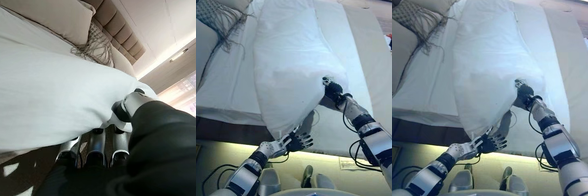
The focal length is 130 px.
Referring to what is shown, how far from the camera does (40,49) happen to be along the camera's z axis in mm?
688

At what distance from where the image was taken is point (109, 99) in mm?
111

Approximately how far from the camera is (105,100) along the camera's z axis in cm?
11.0

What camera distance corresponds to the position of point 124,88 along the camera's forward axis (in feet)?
0.388

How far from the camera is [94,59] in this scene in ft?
3.782

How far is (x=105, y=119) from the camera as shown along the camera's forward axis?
0.113m
